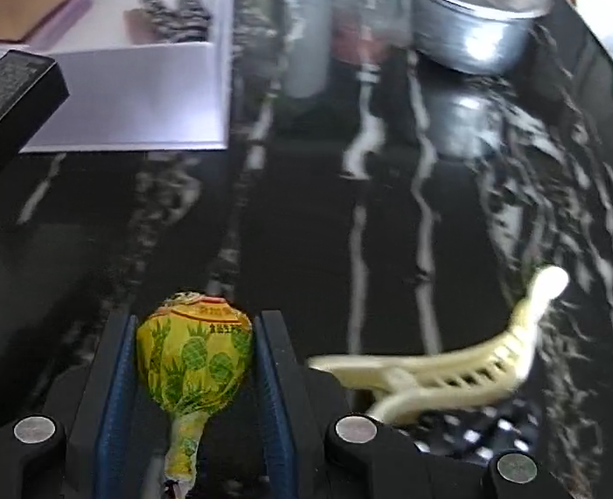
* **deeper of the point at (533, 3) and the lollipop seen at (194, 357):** The point at (533, 3).
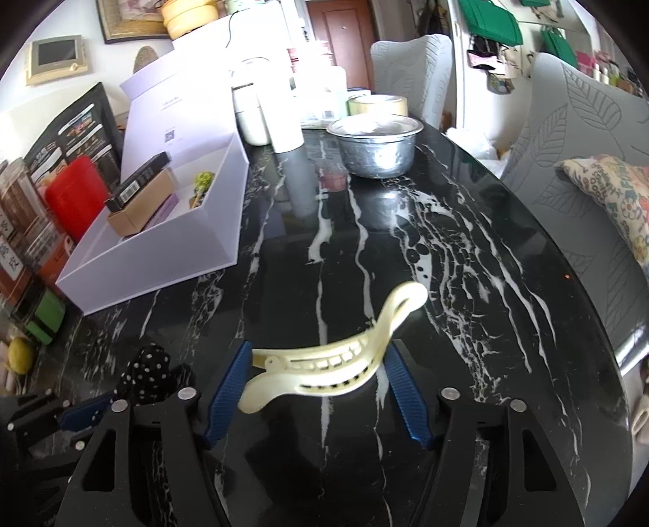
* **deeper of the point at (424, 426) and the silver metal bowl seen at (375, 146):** The silver metal bowl seen at (375, 146).
